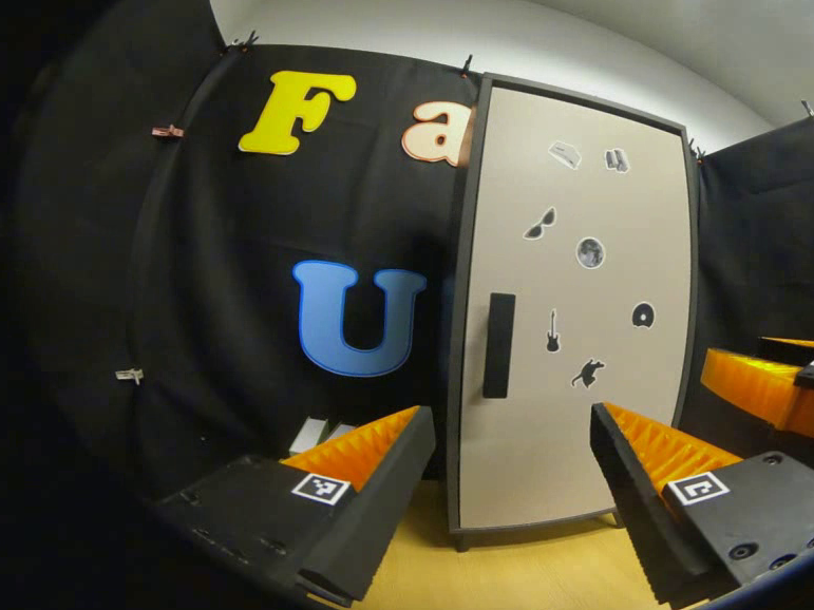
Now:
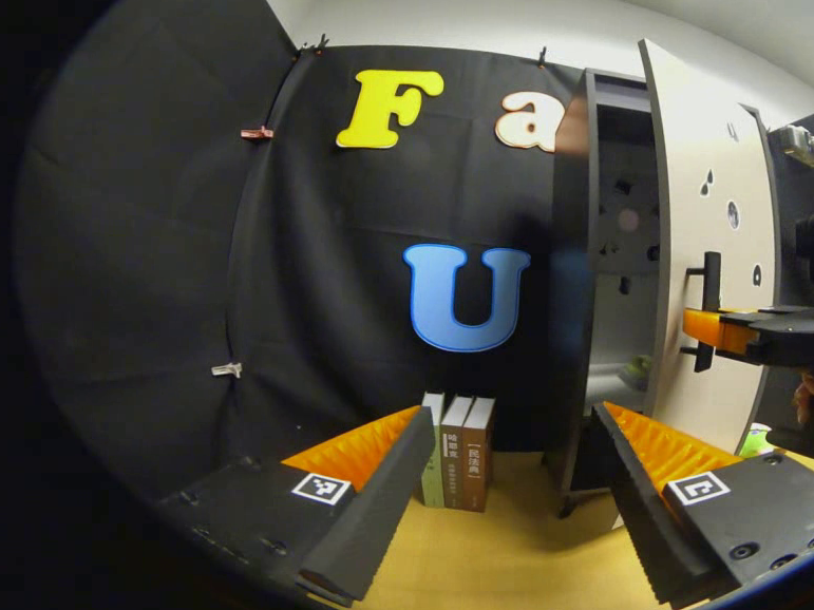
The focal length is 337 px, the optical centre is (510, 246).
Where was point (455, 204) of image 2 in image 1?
[350, 219]
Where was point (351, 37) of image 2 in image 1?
[279, 36]
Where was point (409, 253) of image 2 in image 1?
[298, 269]
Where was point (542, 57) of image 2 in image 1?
[466, 66]
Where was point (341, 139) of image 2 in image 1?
[243, 143]
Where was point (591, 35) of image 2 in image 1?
[524, 46]
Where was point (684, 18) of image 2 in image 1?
[630, 36]
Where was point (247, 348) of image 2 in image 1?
[147, 355]
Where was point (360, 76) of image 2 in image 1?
[275, 77]
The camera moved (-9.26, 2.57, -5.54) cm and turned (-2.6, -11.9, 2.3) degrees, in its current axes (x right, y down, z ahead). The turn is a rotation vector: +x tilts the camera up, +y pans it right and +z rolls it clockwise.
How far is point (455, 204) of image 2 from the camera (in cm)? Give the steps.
Same point in image 1: (350, 219)
Lens distortion: too large to triangulate
Depth ~ 90.2 cm
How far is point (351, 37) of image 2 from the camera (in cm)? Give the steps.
Same point in image 1: (279, 36)
Lens distortion: too large to triangulate
Depth ~ 93.5 cm
